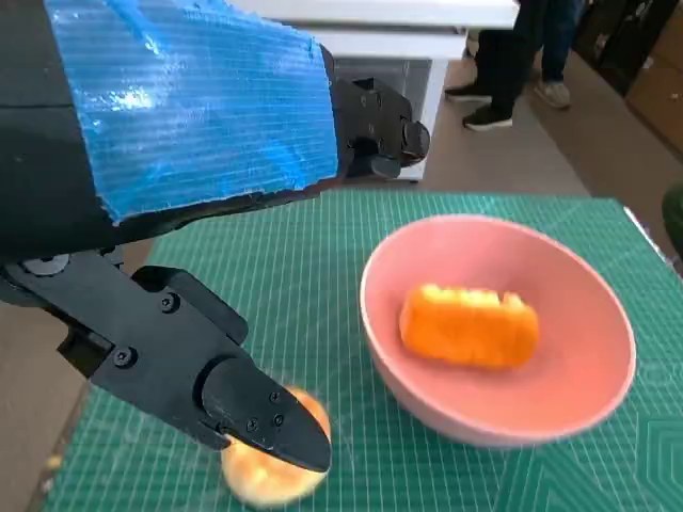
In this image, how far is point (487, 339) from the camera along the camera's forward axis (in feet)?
1.053

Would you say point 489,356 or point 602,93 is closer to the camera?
point 489,356

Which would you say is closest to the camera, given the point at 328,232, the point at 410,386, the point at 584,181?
the point at 410,386

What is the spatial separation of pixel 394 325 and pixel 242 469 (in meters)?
0.156

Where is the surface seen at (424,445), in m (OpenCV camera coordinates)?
(0.065, 0.144, 0.322)

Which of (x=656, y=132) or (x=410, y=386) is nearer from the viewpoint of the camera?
(x=410, y=386)

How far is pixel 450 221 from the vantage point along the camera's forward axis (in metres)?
0.358

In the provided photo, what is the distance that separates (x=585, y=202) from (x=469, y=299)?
0.345 meters

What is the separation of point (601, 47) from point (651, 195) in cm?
135.2

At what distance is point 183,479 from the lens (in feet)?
0.968

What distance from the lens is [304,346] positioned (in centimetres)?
37.8

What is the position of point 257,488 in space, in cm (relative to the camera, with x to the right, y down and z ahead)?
(-5.2, 14.6, 26.4)

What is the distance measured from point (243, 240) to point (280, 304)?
0.329 ft

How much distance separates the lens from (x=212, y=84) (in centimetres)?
6.4

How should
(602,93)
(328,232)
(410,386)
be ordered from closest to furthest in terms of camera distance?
1. (410,386)
2. (328,232)
3. (602,93)

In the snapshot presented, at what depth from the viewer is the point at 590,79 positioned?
260.1 centimetres

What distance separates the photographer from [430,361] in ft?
1.163

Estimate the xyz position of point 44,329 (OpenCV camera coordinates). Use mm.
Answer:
(-873, 208, 1223)

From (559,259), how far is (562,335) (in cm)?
6.2

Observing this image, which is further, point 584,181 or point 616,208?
point 584,181

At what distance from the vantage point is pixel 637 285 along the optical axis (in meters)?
0.451

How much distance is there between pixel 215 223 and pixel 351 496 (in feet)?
1.053

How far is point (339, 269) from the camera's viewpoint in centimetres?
44.5
